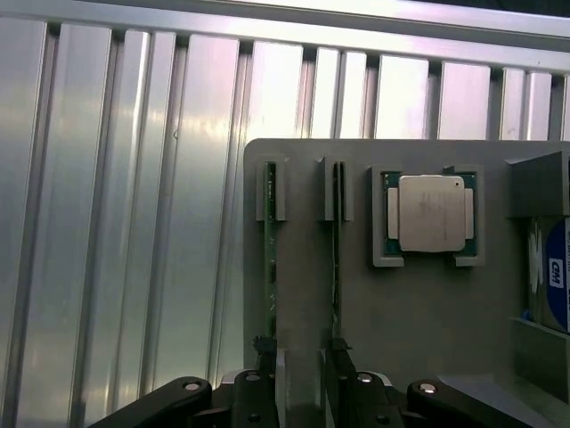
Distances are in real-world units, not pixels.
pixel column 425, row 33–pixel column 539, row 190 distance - 118 mm
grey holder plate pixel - column 419, row 311
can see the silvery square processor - YES
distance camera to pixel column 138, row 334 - 207 mm
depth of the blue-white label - 185 mm
